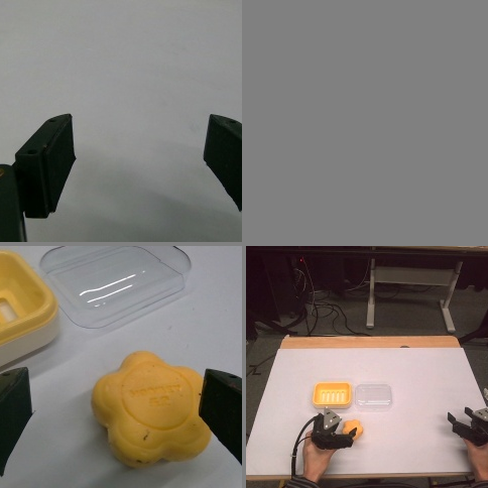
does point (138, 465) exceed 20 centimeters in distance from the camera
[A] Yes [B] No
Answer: B
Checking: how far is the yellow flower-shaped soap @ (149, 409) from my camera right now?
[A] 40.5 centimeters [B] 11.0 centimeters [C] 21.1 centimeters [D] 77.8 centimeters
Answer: B
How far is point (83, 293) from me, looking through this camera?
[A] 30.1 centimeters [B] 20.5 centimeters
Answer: B
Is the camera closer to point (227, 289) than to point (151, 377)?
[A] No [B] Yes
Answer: A
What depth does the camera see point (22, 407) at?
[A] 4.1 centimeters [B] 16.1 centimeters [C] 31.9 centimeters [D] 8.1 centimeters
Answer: D
